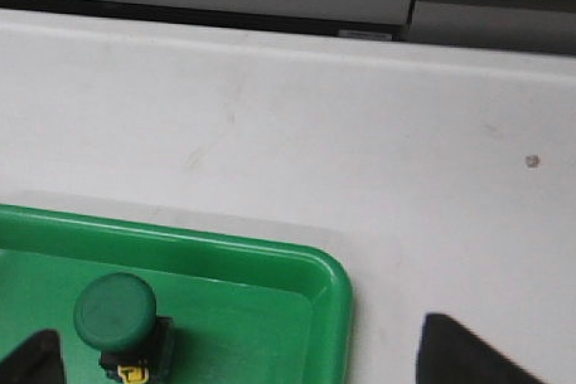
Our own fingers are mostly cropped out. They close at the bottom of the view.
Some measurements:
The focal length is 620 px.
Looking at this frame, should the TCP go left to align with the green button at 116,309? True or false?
True.
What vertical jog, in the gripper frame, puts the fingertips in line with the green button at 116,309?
0.076 metres down.
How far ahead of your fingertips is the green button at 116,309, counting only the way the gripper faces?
0.151 metres.
